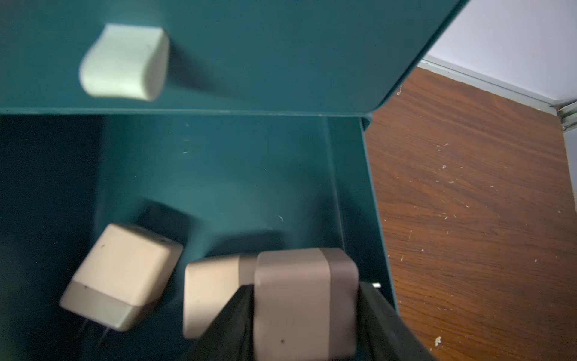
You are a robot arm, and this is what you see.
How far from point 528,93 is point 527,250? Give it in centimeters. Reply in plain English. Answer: Around 24.8 cm.
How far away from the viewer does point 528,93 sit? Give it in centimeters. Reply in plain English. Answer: I'd say 34.5 cm.
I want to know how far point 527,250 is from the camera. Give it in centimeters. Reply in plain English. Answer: Point 527,250 sits about 28.9 cm away.
